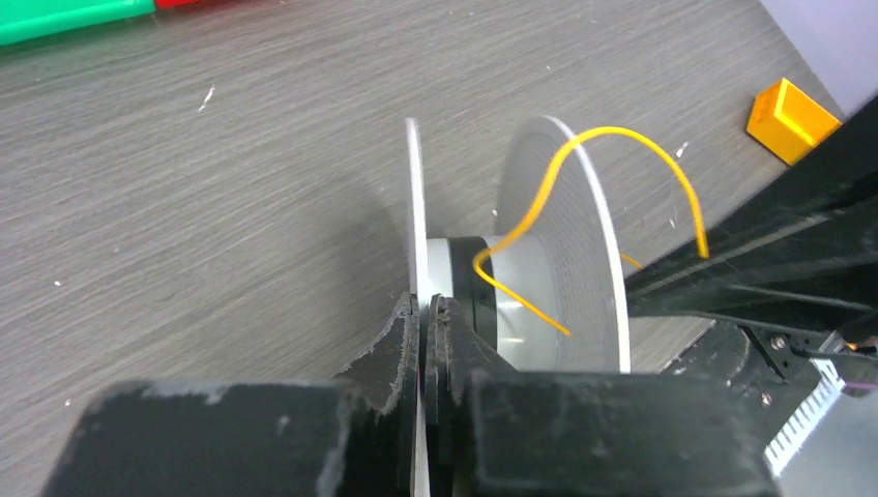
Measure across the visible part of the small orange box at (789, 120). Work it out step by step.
Real size: about 7.7 cm
Opposite edges: (767, 149), (809, 96)
Size in the image = sqrt((809 - 767)^2 + (149 - 96)^2) = 68 px
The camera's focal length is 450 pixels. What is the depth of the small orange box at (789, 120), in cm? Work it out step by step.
Depth = focal length * real size / size in the image = 450 * 7.7 / 68 = 51.0 cm
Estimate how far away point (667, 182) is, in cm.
44.5
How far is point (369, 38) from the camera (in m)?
0.39
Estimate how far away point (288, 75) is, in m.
0.36
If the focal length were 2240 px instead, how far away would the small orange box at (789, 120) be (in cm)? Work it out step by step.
Depth = focal length * real size / size in the image = 2240 * 7.7 / 68 = 253.6 cm
